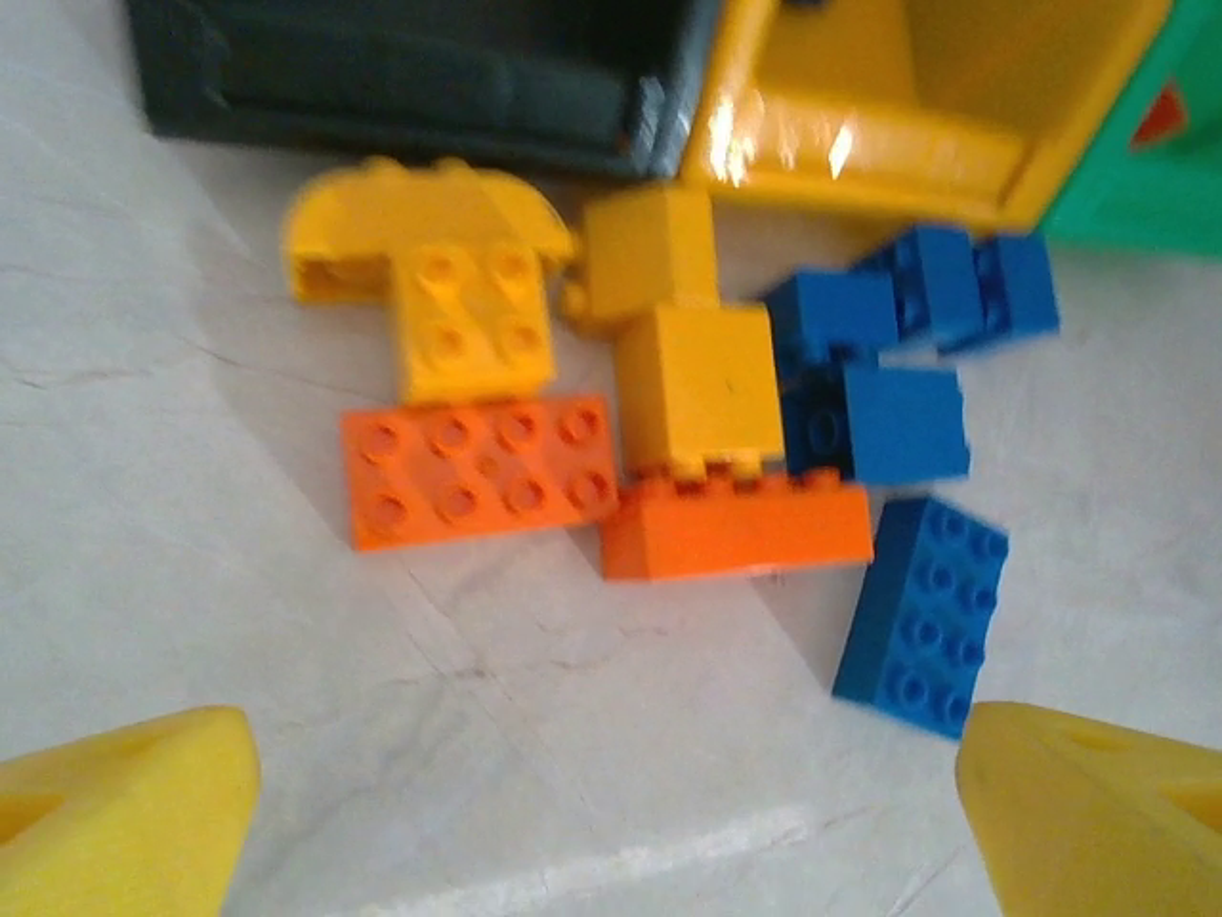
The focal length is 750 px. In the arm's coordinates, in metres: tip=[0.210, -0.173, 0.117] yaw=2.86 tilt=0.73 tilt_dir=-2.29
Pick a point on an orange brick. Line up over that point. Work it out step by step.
Orange brick: pixel (506, 467)
Where the gripper would land: (459, 679)
Offset right in the image ≈ 0.005 m
Offset up in the image ≈ 0.050 m
Image right, in the arm's axes = (cos(yaw), sin(yaw)) = (cos(2.86), sin(2.86)) = (-0.961, 0.278)
Image up, in the arm's axes = (-sin(yaw), cos(yaw)) = (-0.278, -0.961)
Move = offset right * image right + offset up * image up = 0.005 * (-0.961, 0.278) + 0.050 * (-0.278, -0.961) = (-0.019, -0.047) m
Goal = tip + move = (0.210, -0.173) + (-0.019, -0.047) = (0.191, -0.220) m
Length of the move = sqrt((-0.019)^2 + (-0.047)^2) = 0.051 m
Lined up to begin with (within 0.02 m)? 0.051 >= 0.02, so no
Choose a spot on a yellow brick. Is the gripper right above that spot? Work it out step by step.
Yellow brick: pixel (694, 367)
Where the gripper would land: (459, 679)
Offset right in the image ≈ 0.048 m
Offset up in the image ≈ 0.074 m
Image right, in the arm's axes = (cos(yaw), sin(yaw)) = (cos(2.86), sin(2.86)) = (-0.961, 0.278)
Image up, in the arm's axes = (-sin(yaw), cos(yaw)) = (-0.278, -0.961)
Move = offset right * image right + offset up * image up = 0.048 * (-0.961, 0.278) + 0.074 * (-0.278, -0.961) = (-0.067, -0.058) m
Goal = tip + move = (0.210, -0.173) + (-0.067, -0.058) = (0.143, -0.231) m
Length of the move = sqrt((-0.067)^2 + (-0.058)^2) = 0.089 m
Lined up (within 0.02 m)? 0.089 >= 0.02, so no
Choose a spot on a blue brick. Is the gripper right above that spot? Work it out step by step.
Blue brick: pixel (913, 648)
Where the gripper would land: (459, 679)
Offset right in the image ≈ 0.120 m
Offset up in the image ≈ 0.006 m
Image right, in the arm's axes = (cos(yaw), sin(yaw)) = (cos(2.86), sin(2.86)) = (-0.961, 0.278)
Image up, in the arm's axes = (-sin(yaw), cos(yaw)) = (-0.278, -0.961)
Move = offset right * image right + offset up * image up = 0.120 * (-0.961, 0.278) + 0.006 * (-0.278, -0.961) = (-0.117, 0.028) m
Goal = tip + move = (0.210, -0.173) + (-0.117, 0.028) = (0.093, -0.145) m
Length of the move = sqrt((-0.117)^2 + 0.028^2) = 0.120 m
Lined up (within 0.02 m)? 0.120 >= 0.02, so no
